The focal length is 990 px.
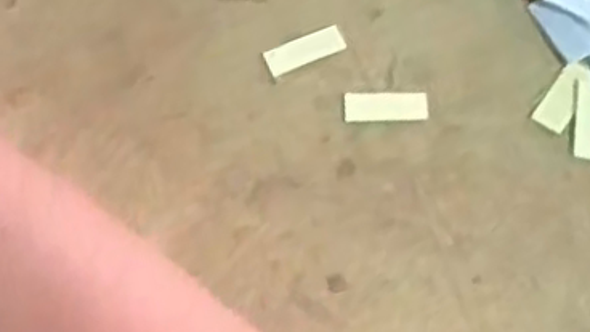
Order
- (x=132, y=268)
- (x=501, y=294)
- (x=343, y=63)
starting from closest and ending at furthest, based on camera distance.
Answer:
(x=132, y=268) → (x=501, y=294) → (x=343, y=63)

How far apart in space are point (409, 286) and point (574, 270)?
0.172 ft

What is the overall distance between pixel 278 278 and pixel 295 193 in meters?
0.029

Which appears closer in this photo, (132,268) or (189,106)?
(132,268)

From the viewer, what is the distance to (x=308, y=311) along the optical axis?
1.016 ft

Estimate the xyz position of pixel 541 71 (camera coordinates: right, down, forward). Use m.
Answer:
(0.084, -0.032, 0.337)

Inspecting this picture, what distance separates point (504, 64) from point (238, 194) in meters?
0.102

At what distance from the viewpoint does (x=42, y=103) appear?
1.089 feet

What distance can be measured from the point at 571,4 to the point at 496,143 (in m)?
0.057

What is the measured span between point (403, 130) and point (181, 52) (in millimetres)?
79

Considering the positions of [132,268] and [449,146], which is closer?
[132,268]

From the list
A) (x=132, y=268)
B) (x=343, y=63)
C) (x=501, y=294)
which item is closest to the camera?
(x=132, y=268)

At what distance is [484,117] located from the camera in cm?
33.3

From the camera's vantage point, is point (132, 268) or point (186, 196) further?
point (186, 196)

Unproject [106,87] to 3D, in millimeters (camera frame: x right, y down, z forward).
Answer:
(-63, -26, 333)

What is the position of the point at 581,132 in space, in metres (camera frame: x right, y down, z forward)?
(0.095, -0.011, 0.328)

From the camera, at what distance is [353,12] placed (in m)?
0.345

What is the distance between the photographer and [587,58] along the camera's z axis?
33.7 cm

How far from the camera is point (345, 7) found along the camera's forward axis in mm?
345

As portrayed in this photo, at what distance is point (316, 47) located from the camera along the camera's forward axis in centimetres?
33.9

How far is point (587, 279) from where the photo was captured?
1.017 feet

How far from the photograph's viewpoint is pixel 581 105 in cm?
33.2

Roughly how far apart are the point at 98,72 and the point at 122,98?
13mm
